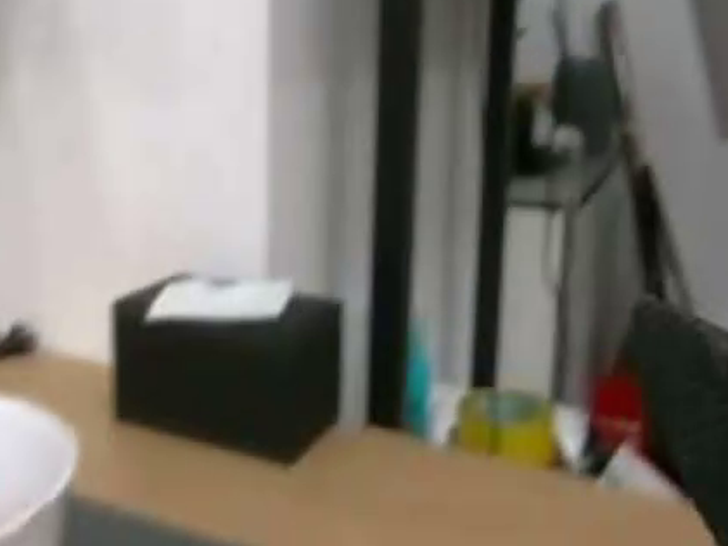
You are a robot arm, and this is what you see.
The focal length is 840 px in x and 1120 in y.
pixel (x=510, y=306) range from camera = 1850mm.
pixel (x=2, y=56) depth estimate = 958mm.
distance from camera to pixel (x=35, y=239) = 978mm.
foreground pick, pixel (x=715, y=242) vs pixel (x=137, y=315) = Pixel (x=137, y=315).
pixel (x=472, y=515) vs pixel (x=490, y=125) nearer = Pixel (x=472, y=515).
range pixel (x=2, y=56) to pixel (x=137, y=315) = 362mm.
